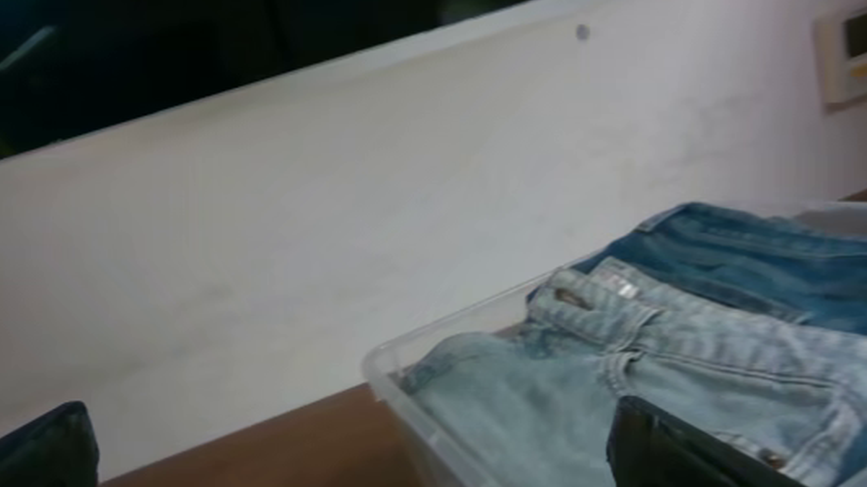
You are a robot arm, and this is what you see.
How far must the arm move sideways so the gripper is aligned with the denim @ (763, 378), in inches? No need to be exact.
8 inches right

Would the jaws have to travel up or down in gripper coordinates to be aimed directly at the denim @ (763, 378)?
down

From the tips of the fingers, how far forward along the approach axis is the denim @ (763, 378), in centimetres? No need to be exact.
around 13 centimetres

